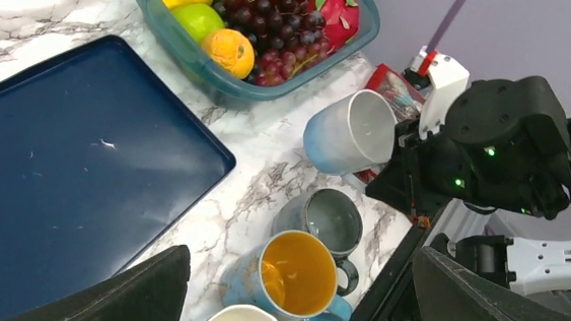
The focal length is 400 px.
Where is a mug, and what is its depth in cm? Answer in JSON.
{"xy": [286, 275], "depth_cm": 45.2}
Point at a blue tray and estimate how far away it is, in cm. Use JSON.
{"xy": [101, 156], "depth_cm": 42.8}
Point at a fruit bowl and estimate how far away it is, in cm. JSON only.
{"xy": [229, 92], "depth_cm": 45.5}
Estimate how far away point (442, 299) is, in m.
0.12
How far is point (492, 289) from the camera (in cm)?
10.0
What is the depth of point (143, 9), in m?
0.44
